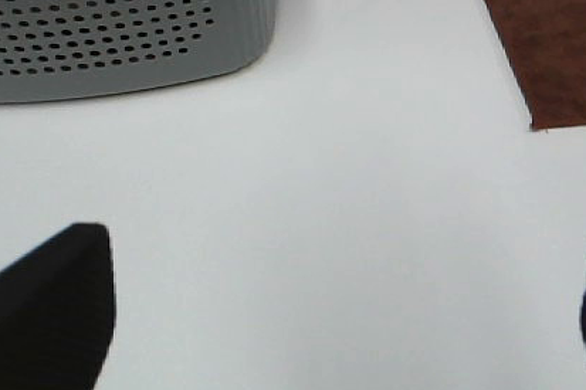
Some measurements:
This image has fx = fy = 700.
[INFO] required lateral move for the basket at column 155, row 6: Left
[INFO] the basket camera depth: 41.8 cm
